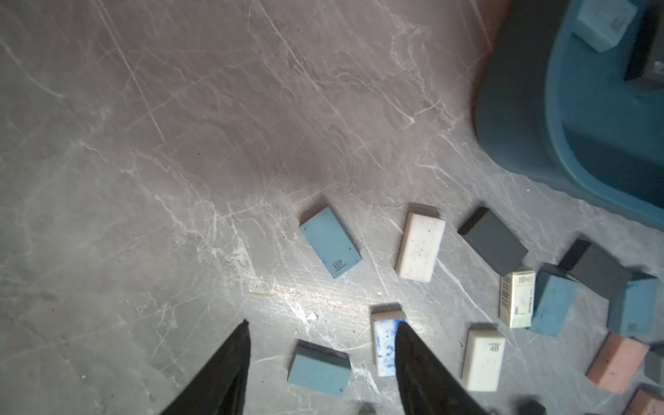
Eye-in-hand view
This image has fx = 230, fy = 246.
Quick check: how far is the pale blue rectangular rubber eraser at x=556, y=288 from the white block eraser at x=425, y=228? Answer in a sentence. The 3D distance between the pale blue rectangular rubber eraser at x=556, y=288 and the white block eraser at x=425, y=228 comes to 11.1cm.
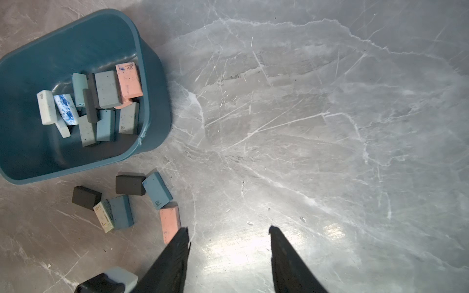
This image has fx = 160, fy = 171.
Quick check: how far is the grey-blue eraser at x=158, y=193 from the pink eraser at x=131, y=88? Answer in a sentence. The 3D distance between the grey-blue eraser at x=158, y=193 and the pink eraser at x=131, y=88 comes to 14.0cm.
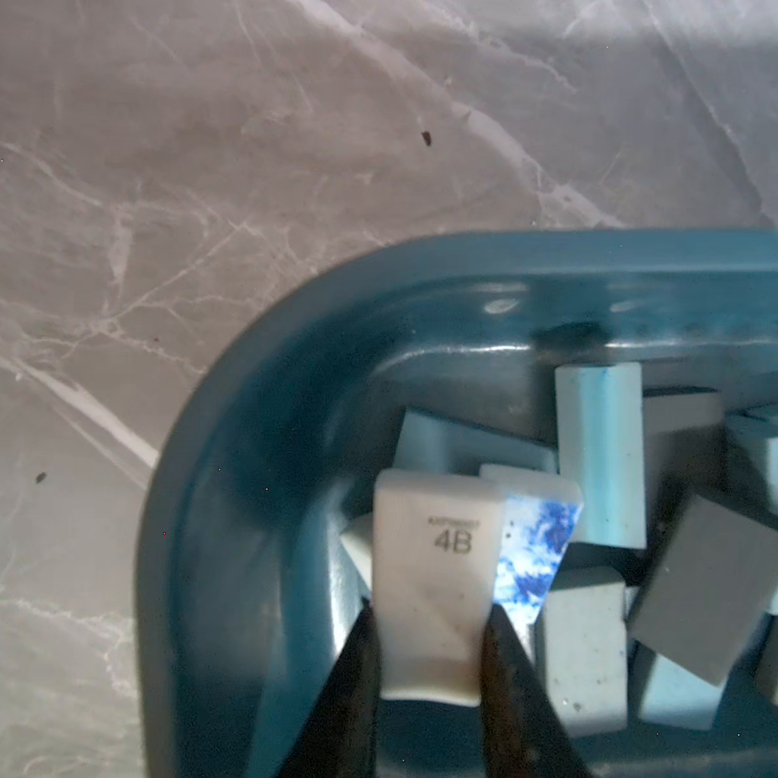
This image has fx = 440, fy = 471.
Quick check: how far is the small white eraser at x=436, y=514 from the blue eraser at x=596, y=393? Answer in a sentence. The 3D distance between the small white eraser at x=436, y=514 and the blue eraser at x=596, y=393 comes to 5.4cm.
